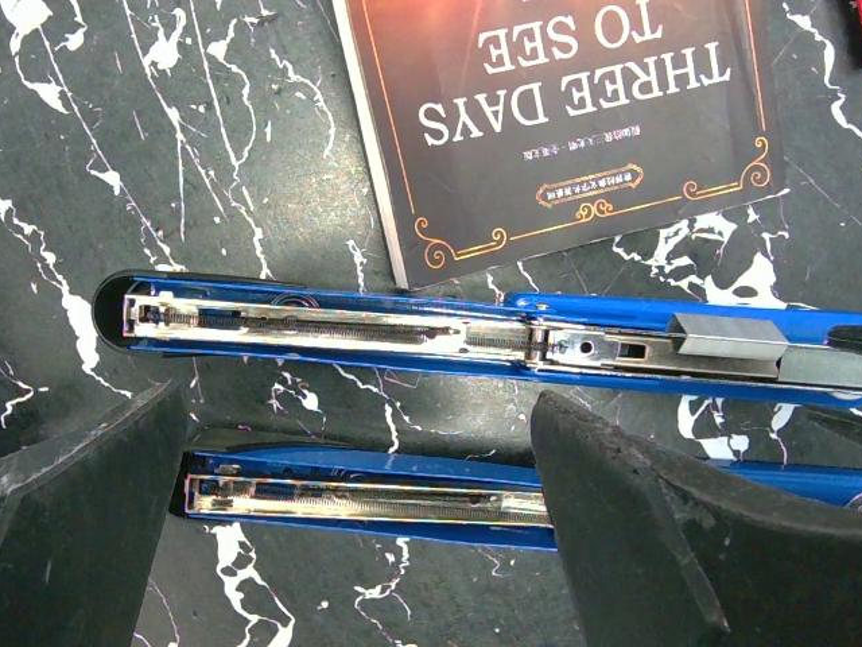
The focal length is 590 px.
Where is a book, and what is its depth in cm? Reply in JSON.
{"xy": [570, 127], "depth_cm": 19.6}
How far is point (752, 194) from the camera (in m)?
0.204
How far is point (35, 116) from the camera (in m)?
0.196
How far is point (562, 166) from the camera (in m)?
0.197
